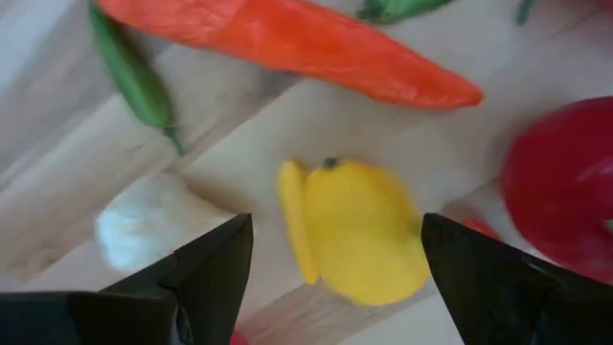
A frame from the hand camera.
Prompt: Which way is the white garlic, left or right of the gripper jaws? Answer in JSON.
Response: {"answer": "left"}

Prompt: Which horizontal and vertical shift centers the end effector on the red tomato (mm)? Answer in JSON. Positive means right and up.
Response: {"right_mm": 71, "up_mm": 18}

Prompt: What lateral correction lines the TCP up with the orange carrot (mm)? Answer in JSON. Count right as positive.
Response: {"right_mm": -18}

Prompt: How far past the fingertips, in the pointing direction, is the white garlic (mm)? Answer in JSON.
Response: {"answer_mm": 13}

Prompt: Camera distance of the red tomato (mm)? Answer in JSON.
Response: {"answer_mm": 97}

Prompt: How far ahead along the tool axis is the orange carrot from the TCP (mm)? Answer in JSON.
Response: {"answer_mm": 20}

